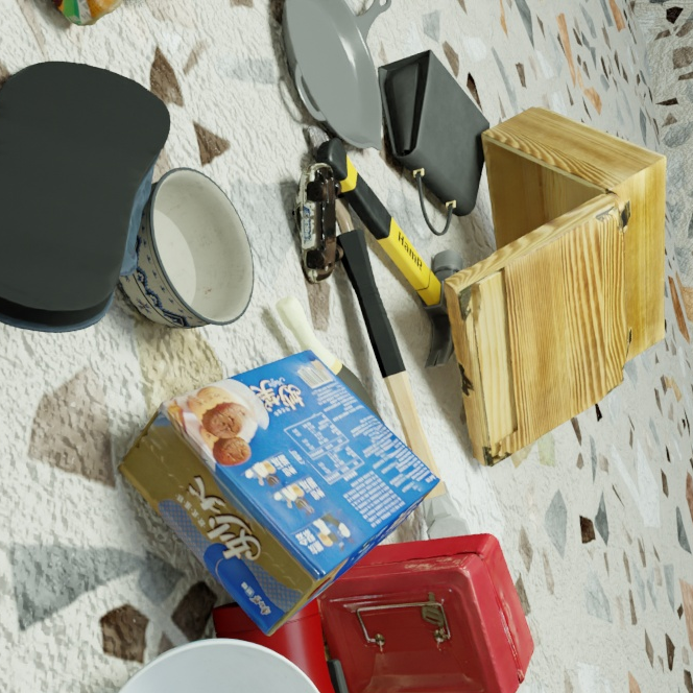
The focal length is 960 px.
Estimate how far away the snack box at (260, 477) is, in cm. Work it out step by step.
Endpoints: (183, 393), (343, 574)
Physical size ≈ 17.6 cm
Size in pixels = √((343 − 183)² + (574 − 393)²) = 242 px
Depth = focal length × physical size / size in pixels = 960 × 17.6 / 242 = 69.8 cm
